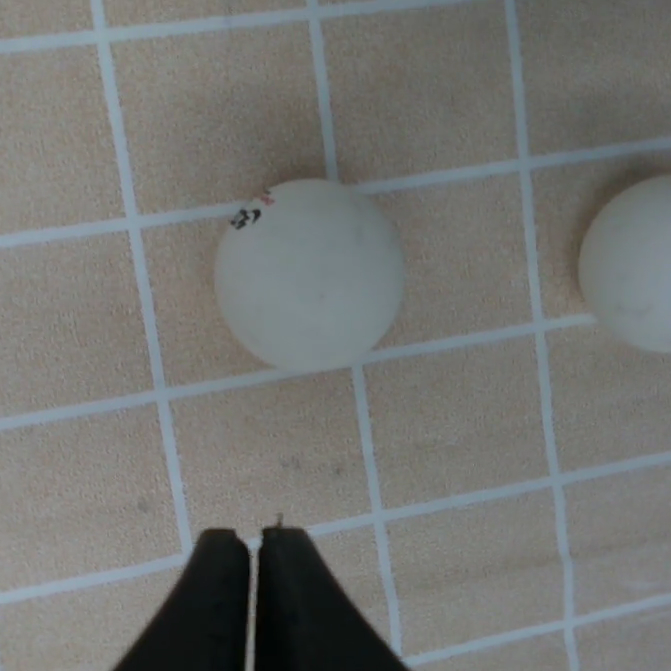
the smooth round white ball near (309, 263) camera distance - 17.1 cm
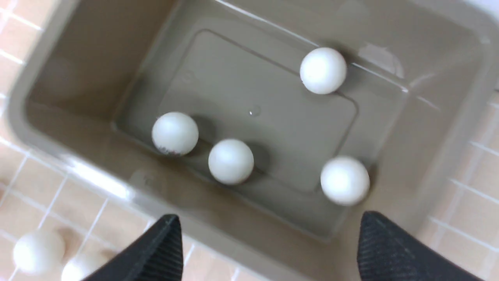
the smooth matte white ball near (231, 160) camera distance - 28.9 cm
